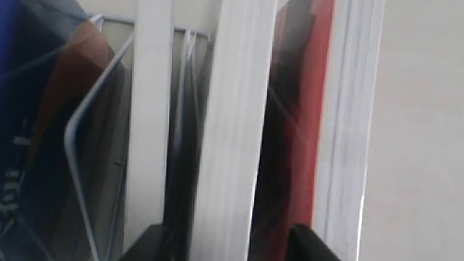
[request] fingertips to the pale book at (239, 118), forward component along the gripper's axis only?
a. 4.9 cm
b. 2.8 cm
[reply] b
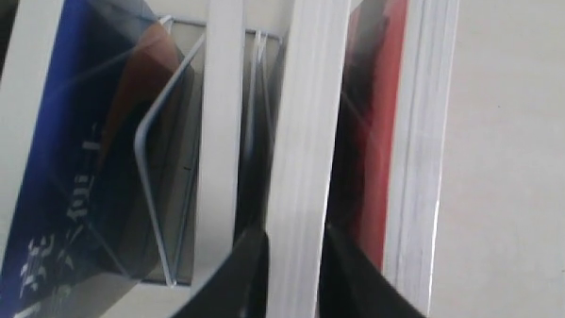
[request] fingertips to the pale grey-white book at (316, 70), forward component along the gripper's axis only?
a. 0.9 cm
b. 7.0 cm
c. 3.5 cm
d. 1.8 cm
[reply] c
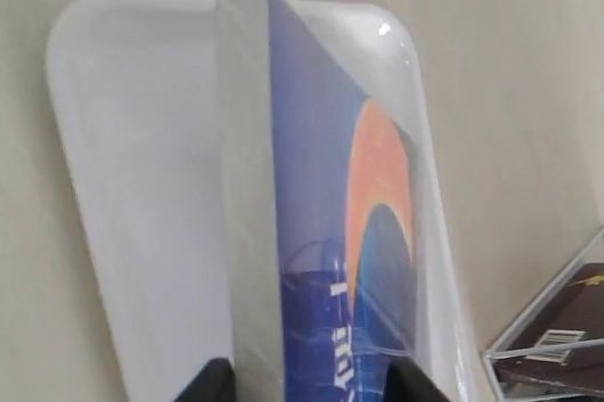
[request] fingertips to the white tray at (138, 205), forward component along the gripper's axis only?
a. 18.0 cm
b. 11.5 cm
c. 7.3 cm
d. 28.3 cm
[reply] b
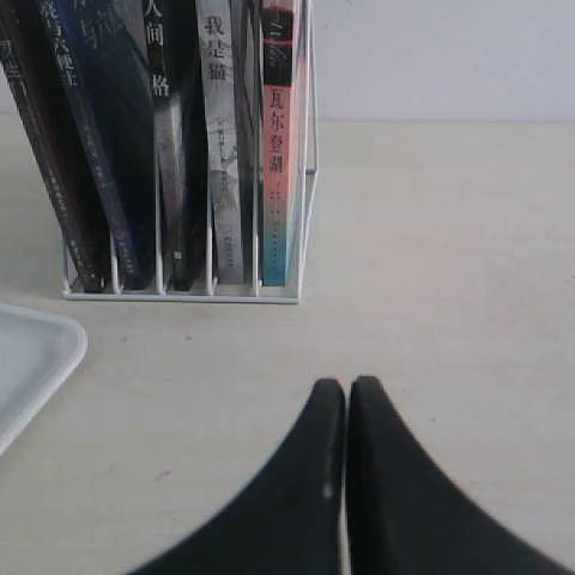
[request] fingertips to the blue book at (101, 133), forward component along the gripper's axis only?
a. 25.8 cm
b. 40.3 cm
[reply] a
